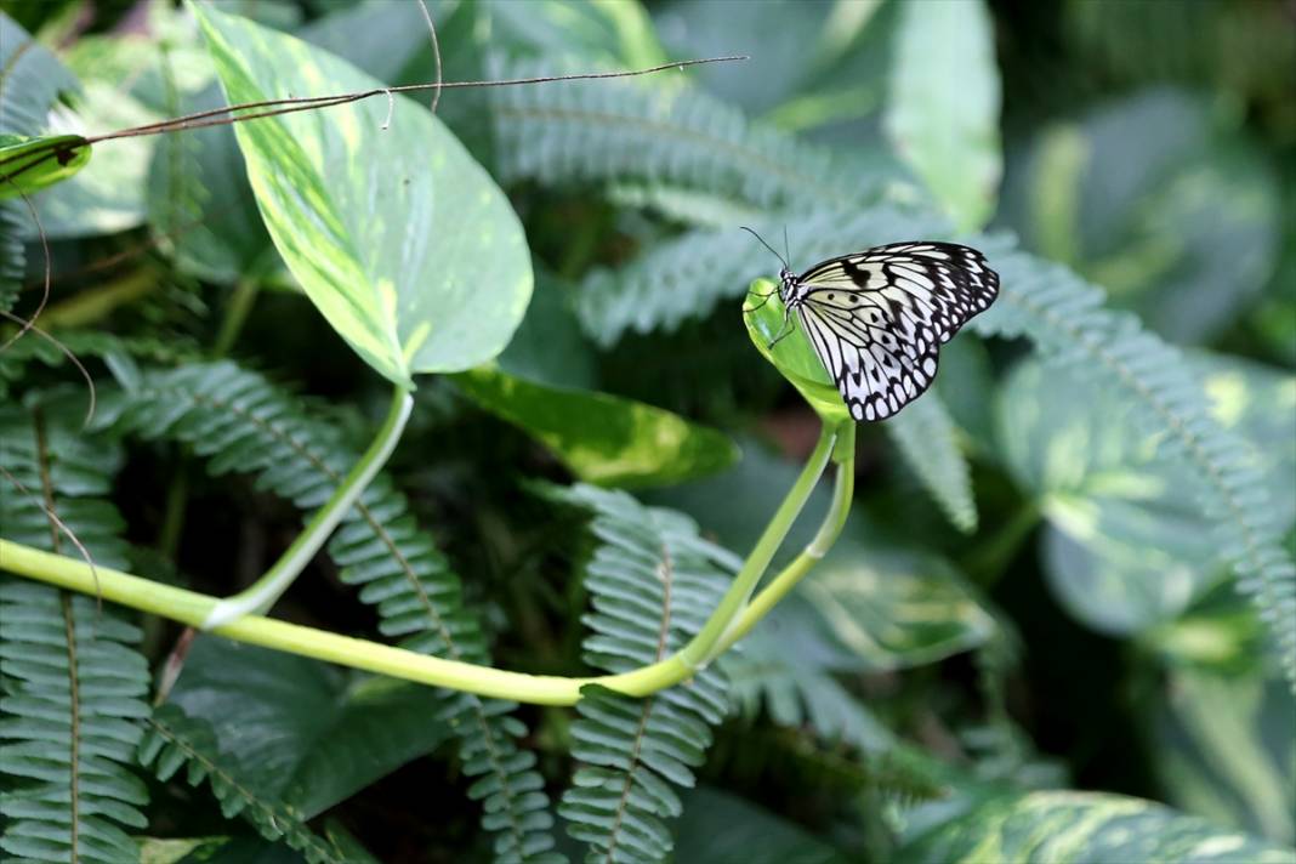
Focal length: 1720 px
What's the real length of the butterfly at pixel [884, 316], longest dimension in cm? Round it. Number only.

7

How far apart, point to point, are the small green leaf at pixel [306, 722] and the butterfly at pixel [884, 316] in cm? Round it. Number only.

22

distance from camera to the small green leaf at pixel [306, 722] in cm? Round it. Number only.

54

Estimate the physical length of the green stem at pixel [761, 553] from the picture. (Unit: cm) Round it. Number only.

8

